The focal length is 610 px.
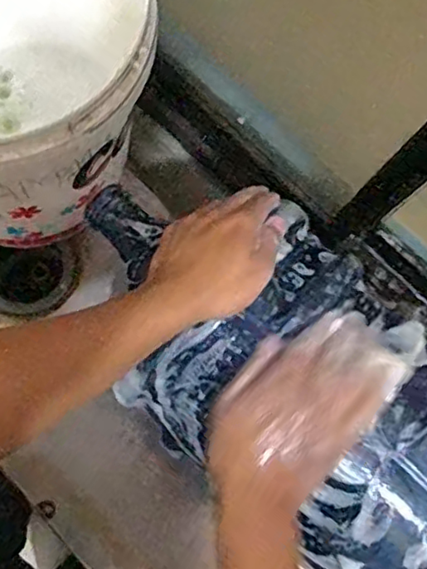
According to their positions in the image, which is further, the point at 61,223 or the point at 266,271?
the point at 61,223

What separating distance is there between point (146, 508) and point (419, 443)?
1.123 feet

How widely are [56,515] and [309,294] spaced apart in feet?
1.291

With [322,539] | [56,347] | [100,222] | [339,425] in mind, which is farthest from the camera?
[100,222]

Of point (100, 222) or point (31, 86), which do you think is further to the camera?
point (31, 86)

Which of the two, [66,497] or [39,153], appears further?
[66,497]

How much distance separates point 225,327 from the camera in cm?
52.2

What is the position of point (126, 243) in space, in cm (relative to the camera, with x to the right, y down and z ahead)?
(-9.2, -4.3, 62.8)

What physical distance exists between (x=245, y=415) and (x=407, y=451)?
0.137m

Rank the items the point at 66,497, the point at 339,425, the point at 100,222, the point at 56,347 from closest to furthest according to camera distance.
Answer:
the point at 56,347 < the point at 339,425 < the point at 100,222 < the point at 66,497

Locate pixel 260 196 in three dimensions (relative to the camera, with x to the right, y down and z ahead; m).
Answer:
(0.040, -0.080, 0.555)

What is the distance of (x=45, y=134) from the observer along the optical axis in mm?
485

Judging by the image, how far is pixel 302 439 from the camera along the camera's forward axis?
0.468 metres

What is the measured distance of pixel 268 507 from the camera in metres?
0.456

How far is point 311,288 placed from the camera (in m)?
0.539

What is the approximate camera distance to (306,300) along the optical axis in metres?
0.528

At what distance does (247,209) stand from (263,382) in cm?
14.6

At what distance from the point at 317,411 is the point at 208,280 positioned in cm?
12.5

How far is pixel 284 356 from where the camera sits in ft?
1.589

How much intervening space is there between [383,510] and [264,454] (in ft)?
0.387

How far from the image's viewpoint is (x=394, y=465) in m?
0.511

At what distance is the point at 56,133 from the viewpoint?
19.26 inches

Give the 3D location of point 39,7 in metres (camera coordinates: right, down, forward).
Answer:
(-0.210, -0.335, 0.704)
